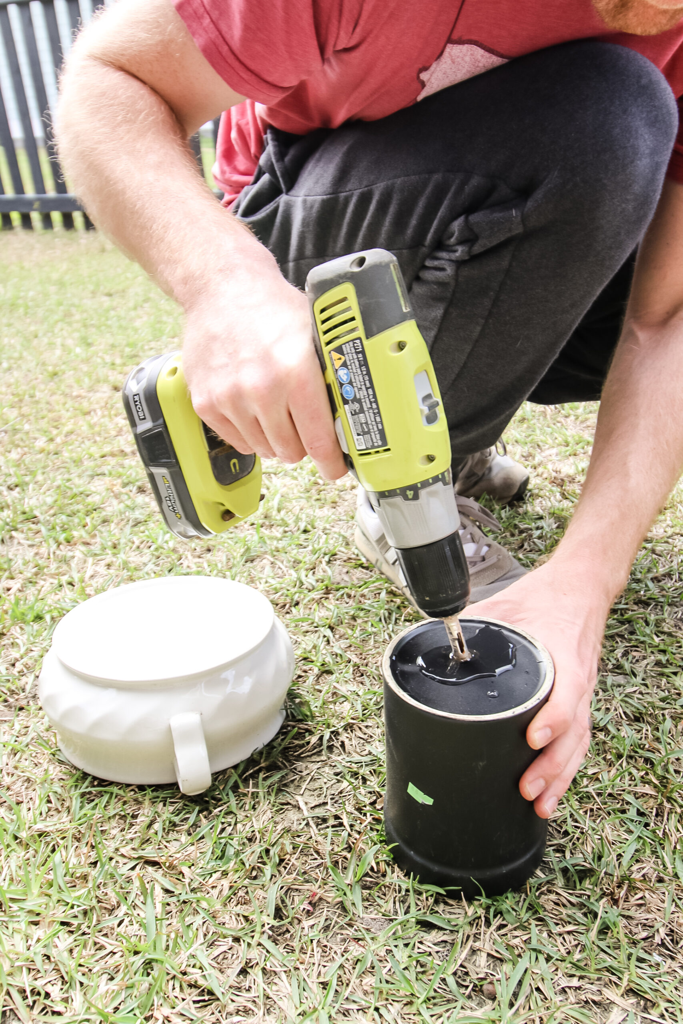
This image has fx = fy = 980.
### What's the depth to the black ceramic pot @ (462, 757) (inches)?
21.9 inches.

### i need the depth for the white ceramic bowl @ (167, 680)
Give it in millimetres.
648 millimetres.

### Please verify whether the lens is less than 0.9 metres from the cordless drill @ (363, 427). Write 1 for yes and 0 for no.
1

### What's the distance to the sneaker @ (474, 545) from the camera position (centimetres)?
89.0 centimetres.

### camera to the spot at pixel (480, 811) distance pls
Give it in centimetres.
57.5 centimetres.

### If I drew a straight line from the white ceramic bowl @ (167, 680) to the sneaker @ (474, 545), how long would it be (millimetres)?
347 millimetres.

